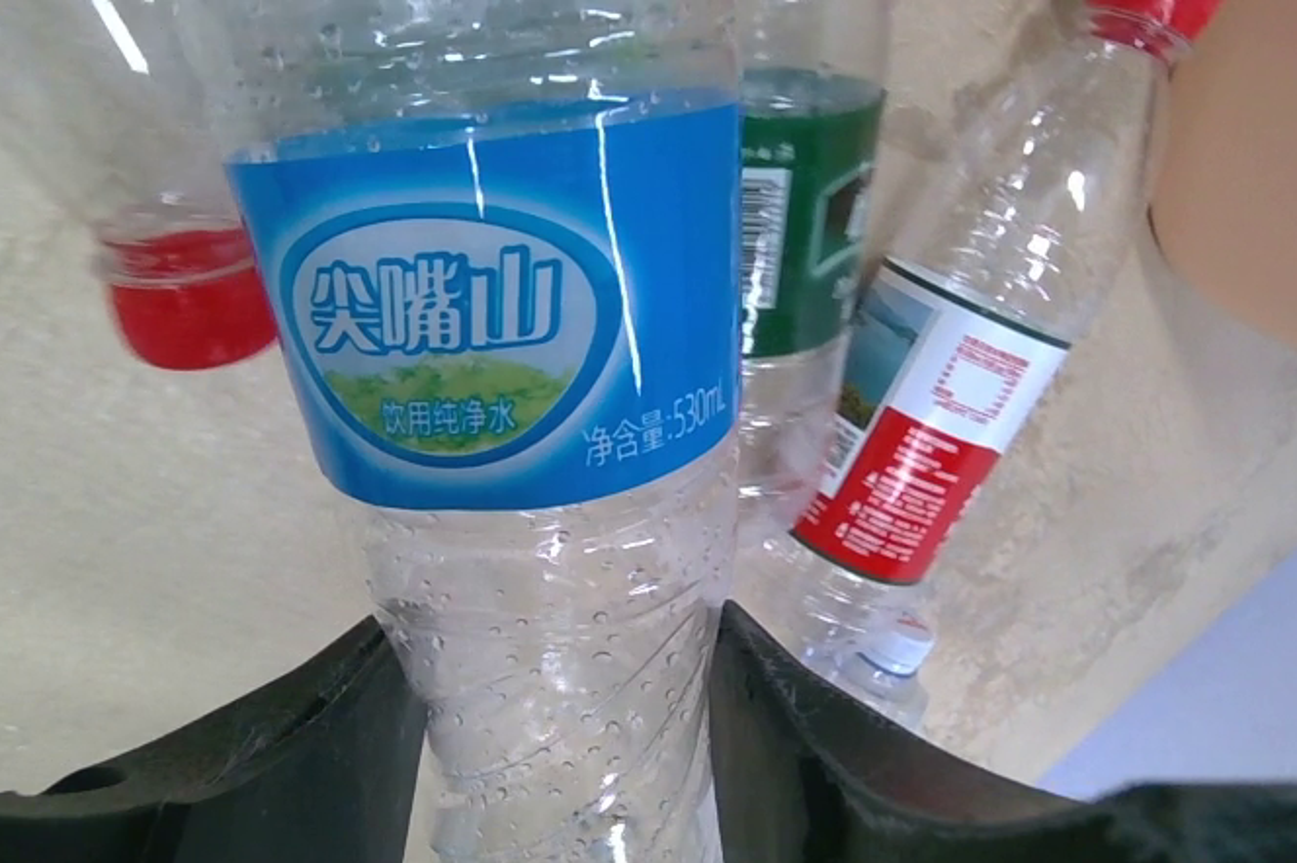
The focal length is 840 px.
Input: Is the breadth of the blue label smaller than 40 mm? Yes or no?
Output: No
Input: Guess how far the blue label is from the lens. Give it in mm.
Output: Roughly 85 mm
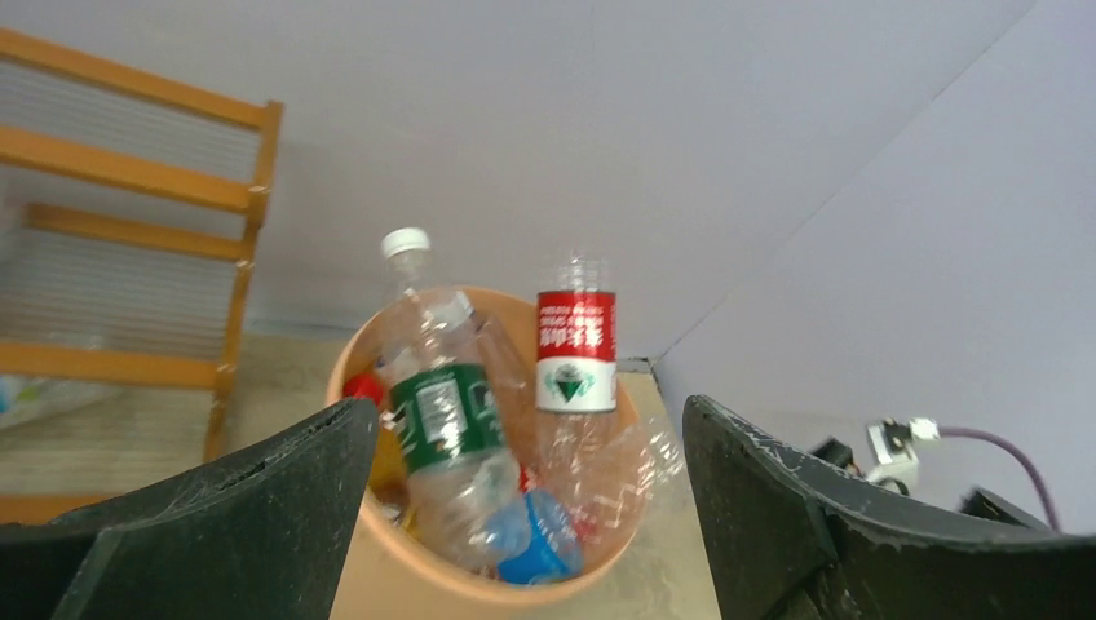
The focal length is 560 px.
Input: Is the breadth of the label near (443,401) smaller than 90 mm? Yes or no?
Output: Yes
Input: Guess how far the bin is from the lens. Give it in mm.
Output: Roughly 331 mm
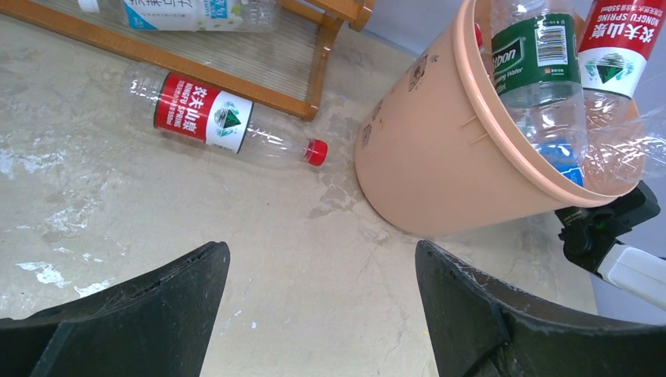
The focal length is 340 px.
Input: Guess how far the bottle near (186,107) is from the lens. Give it in mm.
Output: Roughly 343 mm
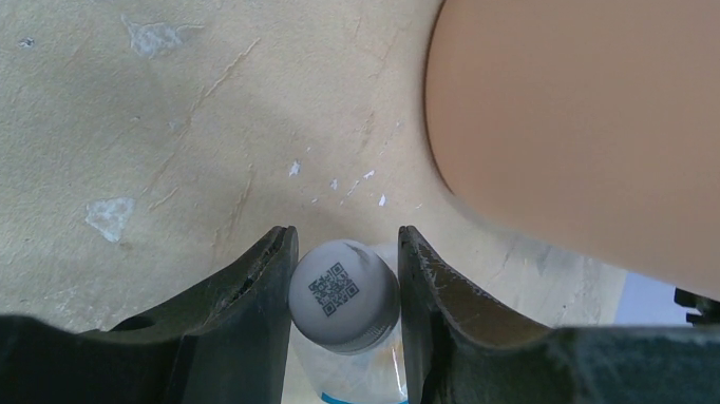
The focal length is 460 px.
Input: Guess how far the QR code is from the lens. Give it in mm.
Output: Roughly 121 mm
